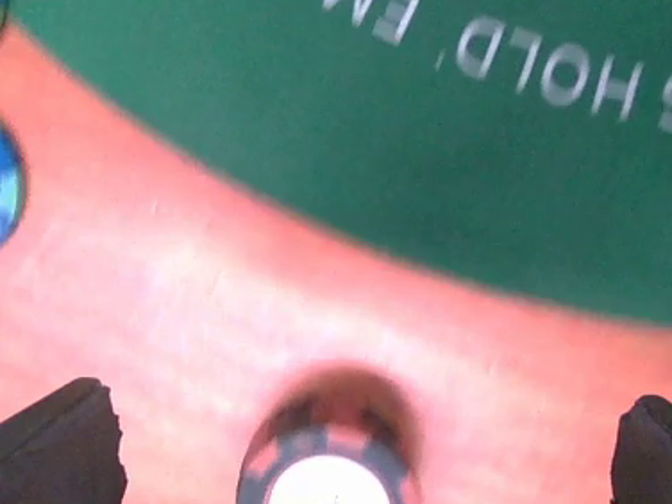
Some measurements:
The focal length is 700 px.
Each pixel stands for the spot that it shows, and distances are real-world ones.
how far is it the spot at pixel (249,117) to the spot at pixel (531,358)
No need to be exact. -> Around 8 cm
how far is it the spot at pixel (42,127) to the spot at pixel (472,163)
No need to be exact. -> Around 10 cm
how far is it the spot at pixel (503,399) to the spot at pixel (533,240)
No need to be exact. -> Around 4 cm
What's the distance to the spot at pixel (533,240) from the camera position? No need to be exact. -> Around 15 cm
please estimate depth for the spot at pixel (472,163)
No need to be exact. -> Around 15 cm
